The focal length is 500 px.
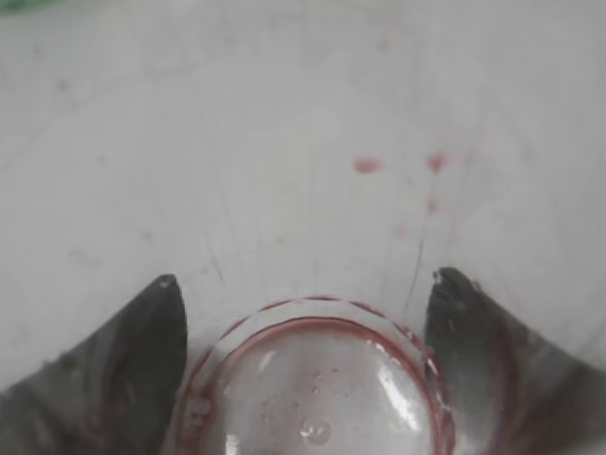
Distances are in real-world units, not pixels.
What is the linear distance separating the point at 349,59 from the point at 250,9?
5.3cm

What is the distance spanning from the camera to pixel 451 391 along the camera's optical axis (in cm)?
10.9

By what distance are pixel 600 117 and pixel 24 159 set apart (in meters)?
0.18

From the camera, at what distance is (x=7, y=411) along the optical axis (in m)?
0.07

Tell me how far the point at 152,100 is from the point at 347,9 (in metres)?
0.08

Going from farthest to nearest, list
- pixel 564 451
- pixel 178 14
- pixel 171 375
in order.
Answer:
pixel 178 14 → pixel 171 375 → pixel 564 451

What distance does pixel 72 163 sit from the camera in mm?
165

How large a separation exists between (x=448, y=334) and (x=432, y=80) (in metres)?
0.10

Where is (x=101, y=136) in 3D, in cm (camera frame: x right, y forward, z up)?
(-6.8, 17.1, 3.1)

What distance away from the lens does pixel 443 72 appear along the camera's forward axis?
0.565ft

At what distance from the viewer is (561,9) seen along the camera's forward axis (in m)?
0.18

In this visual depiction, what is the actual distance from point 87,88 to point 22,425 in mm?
147

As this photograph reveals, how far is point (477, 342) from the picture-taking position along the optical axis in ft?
0.31

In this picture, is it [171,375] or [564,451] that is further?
[171,375]

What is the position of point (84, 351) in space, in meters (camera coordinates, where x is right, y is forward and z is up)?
(-0.037, 0.087, -0.021)

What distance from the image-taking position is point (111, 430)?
0.265ft

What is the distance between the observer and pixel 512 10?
0.607 feet

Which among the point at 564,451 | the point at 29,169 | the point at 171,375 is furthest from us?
the point at 29,169

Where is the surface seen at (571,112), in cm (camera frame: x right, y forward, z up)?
(8.3, 15.4, 3.6)

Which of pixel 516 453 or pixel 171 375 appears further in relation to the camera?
pixel 171 375

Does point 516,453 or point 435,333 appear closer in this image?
point 516,453

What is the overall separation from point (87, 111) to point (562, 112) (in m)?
0.16

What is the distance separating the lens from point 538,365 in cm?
8.1
